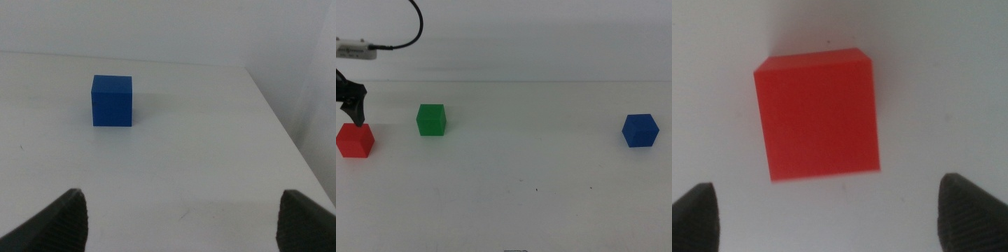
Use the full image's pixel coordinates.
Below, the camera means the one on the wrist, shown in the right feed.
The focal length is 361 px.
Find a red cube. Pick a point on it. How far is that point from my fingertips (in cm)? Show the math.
Where the fingertips would meet: at (834, 203), depth ≈ 11.9 cm
Red cube: at (818, 114), depth ≈ 14.3 cm
Forward = object depth - fingertip depth = 14.3 - 11.9 = 2.4 cm
Right of the fingertips ≈ -0.5 cm
Down from the fingertips ≈ -2.9 cm
Straight-line distance = √(forward² + right² + down²) = √(2.4² + (-0.5)² + (-2.9)²) = 3.8 cm
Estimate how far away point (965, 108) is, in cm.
19.8
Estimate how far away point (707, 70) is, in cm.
19.1
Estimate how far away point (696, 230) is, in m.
0.099
